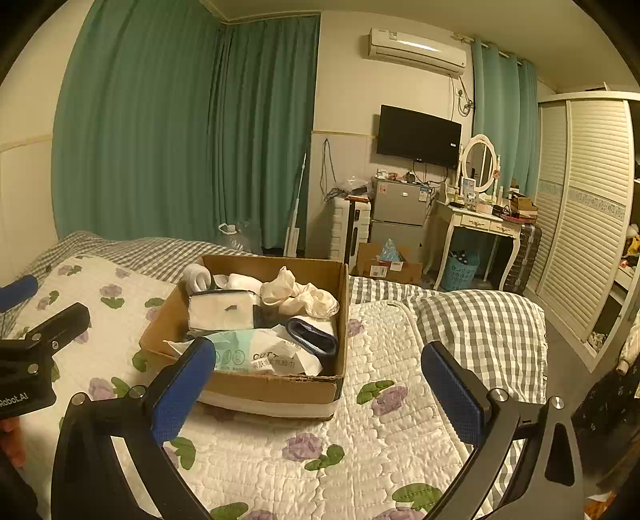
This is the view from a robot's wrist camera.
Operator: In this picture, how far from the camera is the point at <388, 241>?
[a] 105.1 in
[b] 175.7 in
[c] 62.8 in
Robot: [c]
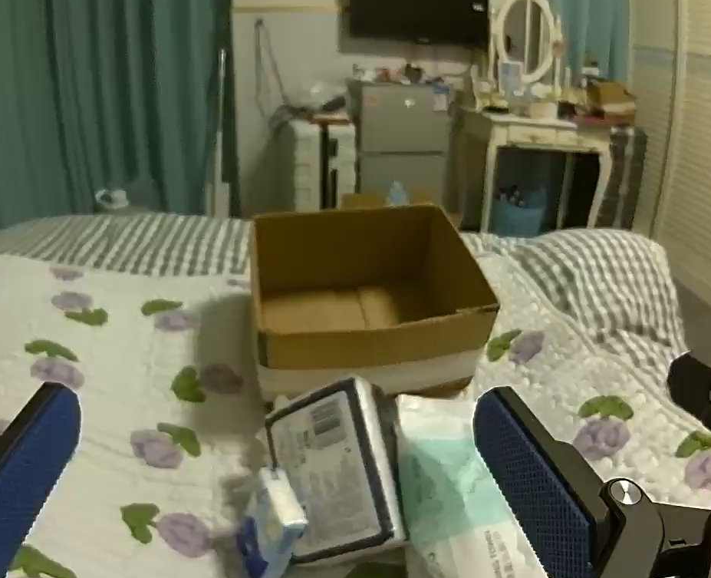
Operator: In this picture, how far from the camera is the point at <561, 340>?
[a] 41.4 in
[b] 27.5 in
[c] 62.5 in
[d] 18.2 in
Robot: [d]
